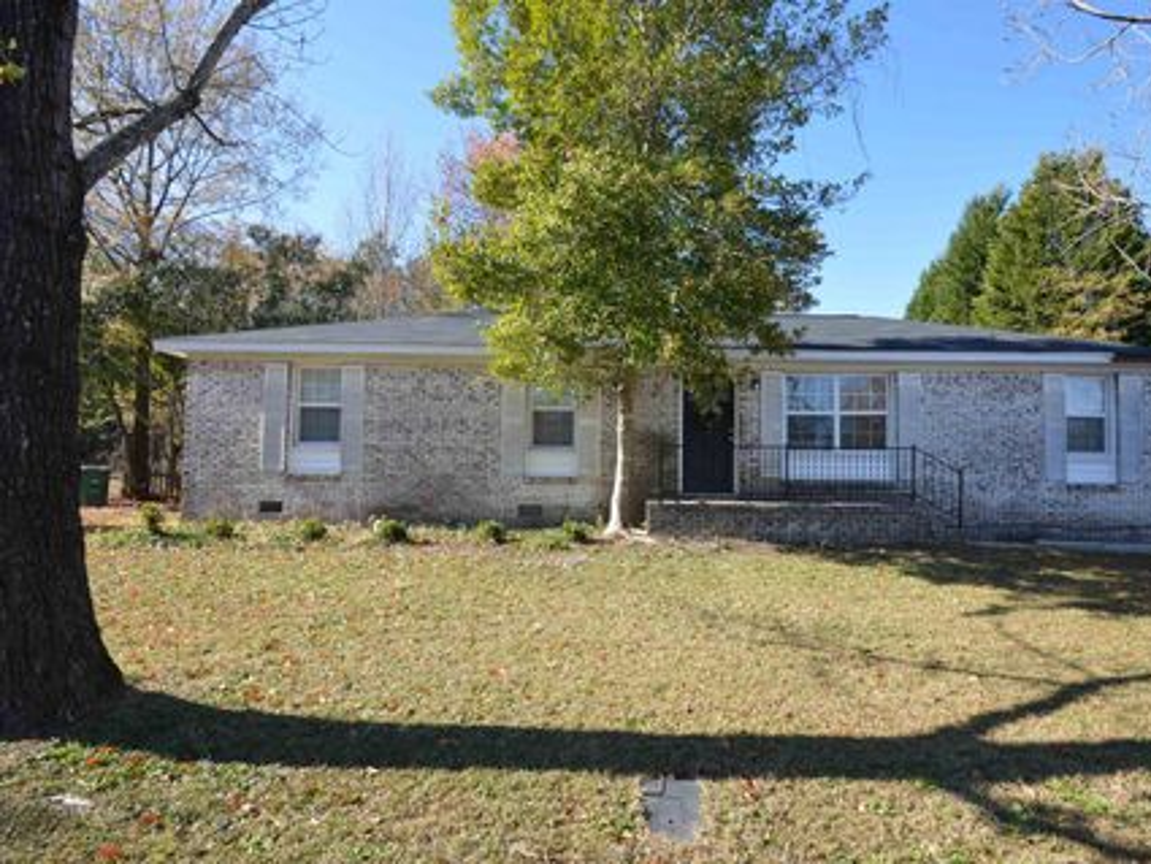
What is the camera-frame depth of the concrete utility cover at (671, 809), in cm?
415.8
